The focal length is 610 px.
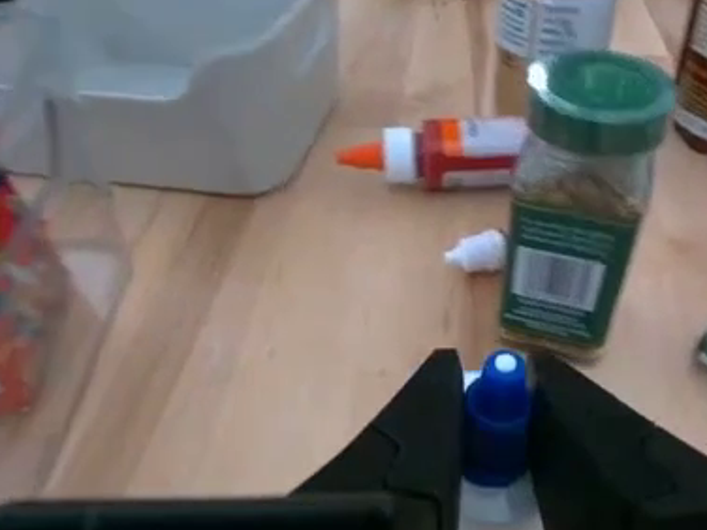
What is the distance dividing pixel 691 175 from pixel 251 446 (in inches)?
10.23

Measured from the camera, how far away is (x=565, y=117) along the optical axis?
165 millimetres

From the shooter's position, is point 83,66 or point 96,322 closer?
point 96,322

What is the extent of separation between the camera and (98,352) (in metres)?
0.259

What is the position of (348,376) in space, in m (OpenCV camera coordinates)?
(-0.001, 0.043, 0.236)

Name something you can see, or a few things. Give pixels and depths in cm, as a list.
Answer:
- blue-capped bottle (495,427): 8.8 cm

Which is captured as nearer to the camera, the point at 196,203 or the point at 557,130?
the point at 557,130

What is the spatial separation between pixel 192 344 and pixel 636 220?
177mm

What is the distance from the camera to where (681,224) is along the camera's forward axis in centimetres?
28.0

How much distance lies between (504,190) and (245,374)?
6.25 inches

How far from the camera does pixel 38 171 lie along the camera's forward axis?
13.52 inches

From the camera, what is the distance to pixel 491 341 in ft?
0.791

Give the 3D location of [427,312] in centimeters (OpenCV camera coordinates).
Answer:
(3.2, 2.0, 25.6)

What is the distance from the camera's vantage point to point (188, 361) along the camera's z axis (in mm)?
251

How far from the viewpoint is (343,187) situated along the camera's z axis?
325 mm

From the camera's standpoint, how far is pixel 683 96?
324 millimetres

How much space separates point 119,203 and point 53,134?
0.144 ft

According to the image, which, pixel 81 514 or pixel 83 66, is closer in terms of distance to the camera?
pixel 81 514
